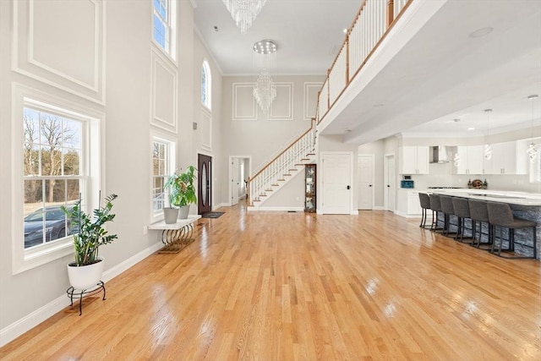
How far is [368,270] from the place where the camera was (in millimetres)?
3443

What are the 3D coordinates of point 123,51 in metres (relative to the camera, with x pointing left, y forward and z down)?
(2.01, 3.40, -1.76)

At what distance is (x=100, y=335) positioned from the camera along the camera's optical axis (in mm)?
2062

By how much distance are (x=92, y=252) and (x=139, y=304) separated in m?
0.72

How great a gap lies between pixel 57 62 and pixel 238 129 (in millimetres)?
8228

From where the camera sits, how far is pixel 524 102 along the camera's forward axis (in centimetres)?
514

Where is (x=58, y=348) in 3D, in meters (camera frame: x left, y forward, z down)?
(1.62, 1.90, 1.29)

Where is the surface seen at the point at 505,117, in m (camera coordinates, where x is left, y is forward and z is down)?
(-6.05, 6.39, -1.63)

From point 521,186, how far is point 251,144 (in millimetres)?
8954

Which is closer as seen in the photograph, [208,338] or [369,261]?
[208,338]

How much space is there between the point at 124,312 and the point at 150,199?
2022 mm

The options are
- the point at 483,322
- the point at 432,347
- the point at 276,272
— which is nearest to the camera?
the point at 432,347

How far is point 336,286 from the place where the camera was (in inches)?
117

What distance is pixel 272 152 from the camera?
1046 cm

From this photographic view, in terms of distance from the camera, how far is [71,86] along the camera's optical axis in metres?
2.56

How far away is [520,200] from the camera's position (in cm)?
409

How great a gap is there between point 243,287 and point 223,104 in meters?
8.96

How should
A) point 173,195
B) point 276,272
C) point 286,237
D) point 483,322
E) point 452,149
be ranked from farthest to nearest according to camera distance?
point 452,149, point 286,237, point 173,195, point 276,272, point 483,322

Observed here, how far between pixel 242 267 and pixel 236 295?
837 millimetres

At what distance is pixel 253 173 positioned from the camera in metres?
10.2

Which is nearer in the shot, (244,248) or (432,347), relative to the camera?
(432,347)

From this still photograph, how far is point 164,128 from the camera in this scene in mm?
4516

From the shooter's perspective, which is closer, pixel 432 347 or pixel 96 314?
pixel 432 347
